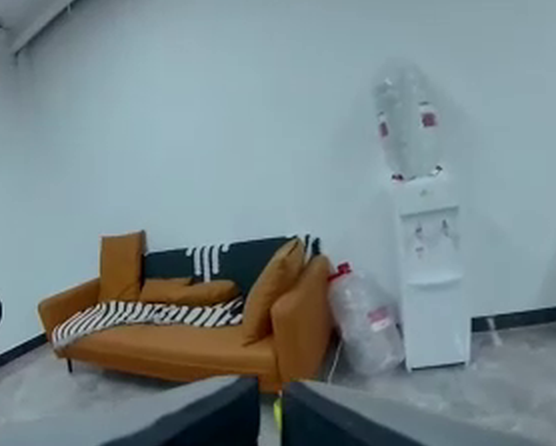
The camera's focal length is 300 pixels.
(1) Please determine whether the spot at pixel 531,167 is closer to the camera than the spot at pixel 207,75.
Solution: Yes
(2) How much farther from the viewer is the spot at pixel 35,237 than the spot at pixel 187,317? Give it in m. Number only.
Solution: 0.87
(3) How far away from the viewer does the spot at pixel 201,295 sit? Give it in m. Number only.
Solution: 1.57
(4) What is the distance between the camera and the spot at pixel 231,275? Give it in m. Number only.
Solution: 1.74
(5) What's the distance from my viewpoint to the spot at pixel 141,387? Give it in m. Number only.
Solution: 1.52
